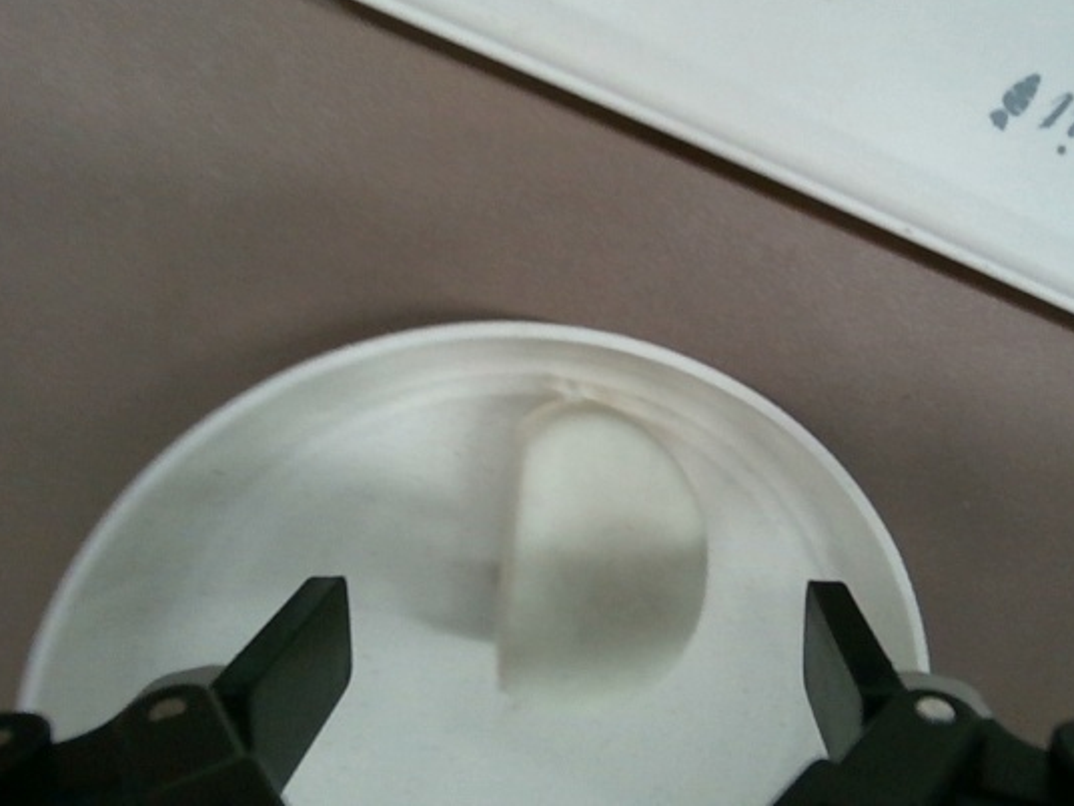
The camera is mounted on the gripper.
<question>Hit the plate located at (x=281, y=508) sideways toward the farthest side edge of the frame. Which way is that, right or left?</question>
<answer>right</answer>
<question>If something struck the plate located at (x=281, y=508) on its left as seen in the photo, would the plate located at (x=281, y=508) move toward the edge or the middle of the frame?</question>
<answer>the middle</answer>
